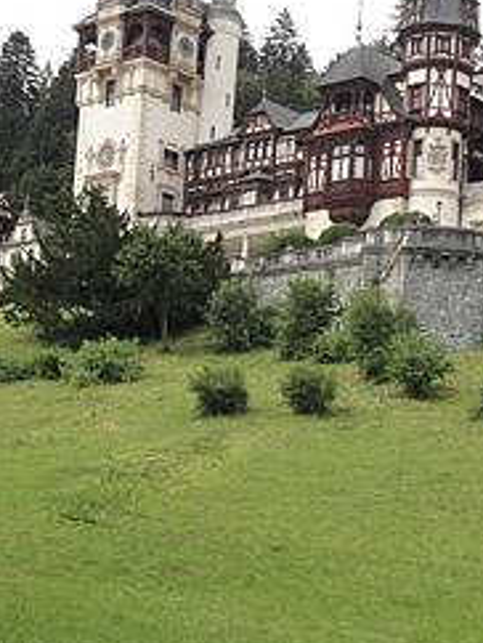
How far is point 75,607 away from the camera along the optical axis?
22969mm

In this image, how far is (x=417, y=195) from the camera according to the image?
72501mm

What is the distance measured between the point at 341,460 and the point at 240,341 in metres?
20.1

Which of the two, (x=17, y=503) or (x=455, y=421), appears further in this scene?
(x=455, y=421)

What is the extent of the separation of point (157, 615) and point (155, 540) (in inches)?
298

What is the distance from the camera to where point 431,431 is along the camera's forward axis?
42283 mm

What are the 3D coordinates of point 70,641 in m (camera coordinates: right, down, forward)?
(-2.53, 4.73, 20.02)

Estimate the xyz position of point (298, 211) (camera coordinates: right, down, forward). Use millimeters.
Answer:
(3308, -6309, 78296)

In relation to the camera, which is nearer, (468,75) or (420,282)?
(420,282)

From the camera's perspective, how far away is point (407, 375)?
47490 millimetres

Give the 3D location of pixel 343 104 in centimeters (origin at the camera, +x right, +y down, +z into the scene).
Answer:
(585, -1229, 7776)

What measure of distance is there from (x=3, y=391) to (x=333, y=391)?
1497 centimetres

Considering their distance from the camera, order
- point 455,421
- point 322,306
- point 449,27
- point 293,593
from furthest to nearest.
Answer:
point 449,27 > point 322,306 > point 455,421 > point 293,593

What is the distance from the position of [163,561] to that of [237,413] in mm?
17716

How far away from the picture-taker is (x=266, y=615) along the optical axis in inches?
944

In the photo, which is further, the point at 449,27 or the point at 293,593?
the point at 449,27

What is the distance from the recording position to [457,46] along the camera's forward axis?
74.2 metres

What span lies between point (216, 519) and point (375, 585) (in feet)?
22.7

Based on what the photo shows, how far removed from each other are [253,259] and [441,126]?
14726 mm

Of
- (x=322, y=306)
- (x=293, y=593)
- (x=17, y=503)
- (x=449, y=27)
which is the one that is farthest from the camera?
(x=449, y=27)

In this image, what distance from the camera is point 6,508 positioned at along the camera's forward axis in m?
33.6

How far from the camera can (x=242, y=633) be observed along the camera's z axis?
71.7 feet

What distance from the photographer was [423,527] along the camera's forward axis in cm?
3172
